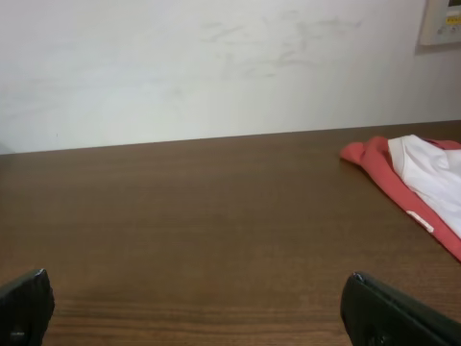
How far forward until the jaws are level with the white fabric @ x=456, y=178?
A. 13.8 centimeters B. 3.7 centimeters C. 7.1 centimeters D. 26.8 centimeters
D
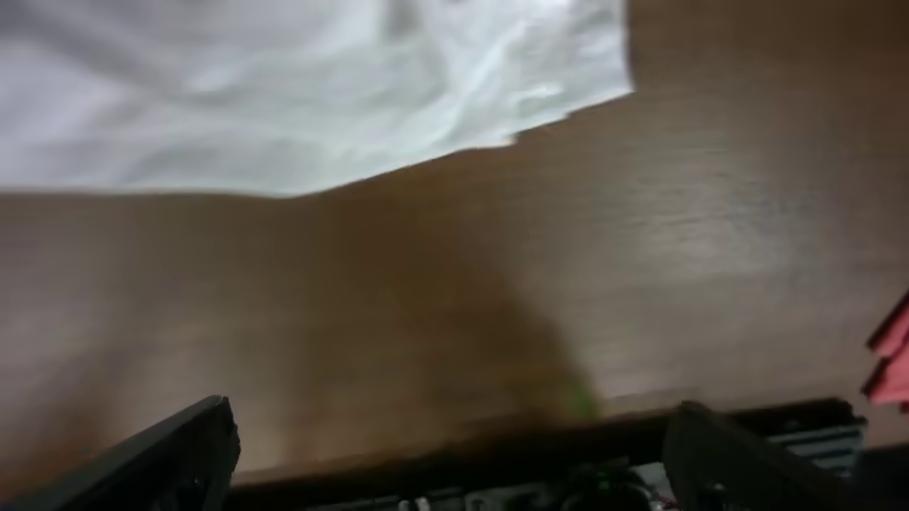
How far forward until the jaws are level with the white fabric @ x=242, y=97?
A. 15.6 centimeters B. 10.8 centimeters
A
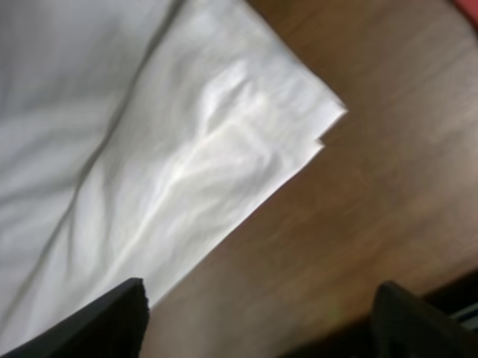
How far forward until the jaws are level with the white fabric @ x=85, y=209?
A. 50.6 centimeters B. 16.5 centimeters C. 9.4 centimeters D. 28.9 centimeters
B
